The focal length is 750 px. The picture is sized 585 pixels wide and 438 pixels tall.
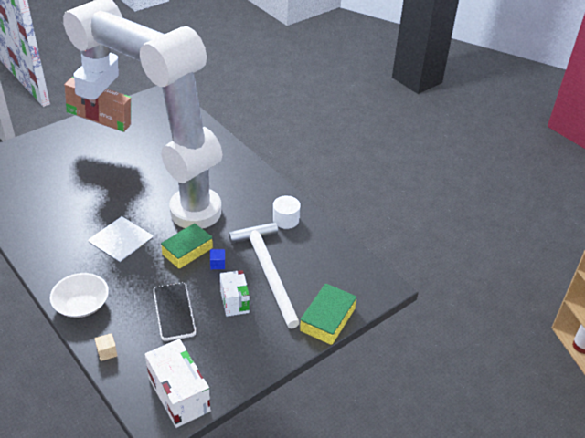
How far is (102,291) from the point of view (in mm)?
1569

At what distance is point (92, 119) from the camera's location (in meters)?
1.88

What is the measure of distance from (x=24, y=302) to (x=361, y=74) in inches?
82.34

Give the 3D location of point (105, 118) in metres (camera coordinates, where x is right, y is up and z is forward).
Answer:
(-0.464, 0.251, 1.860)

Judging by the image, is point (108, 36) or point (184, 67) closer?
point (184, 67)

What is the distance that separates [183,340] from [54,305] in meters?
0.27

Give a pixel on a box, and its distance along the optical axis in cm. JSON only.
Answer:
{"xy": [178, 382], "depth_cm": 134.1}

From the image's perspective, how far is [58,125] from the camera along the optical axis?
2019 millimetres

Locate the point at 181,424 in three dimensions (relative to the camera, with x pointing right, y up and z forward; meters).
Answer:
(-0.202, -0.375, 1.364)

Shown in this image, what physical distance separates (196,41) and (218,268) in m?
0.49

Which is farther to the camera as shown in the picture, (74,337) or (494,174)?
(494,174)

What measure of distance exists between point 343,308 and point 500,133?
2315mm

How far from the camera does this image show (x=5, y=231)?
1716 millimetres

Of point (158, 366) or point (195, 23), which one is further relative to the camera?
point (195, 23)

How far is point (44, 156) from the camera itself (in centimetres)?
192.0

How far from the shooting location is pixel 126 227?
173.4 cm

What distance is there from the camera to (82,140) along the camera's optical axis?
197.3 centimetres

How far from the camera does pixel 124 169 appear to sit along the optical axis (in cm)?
189.4

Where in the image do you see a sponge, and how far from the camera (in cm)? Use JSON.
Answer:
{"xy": [186, 245], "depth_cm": 165.2}
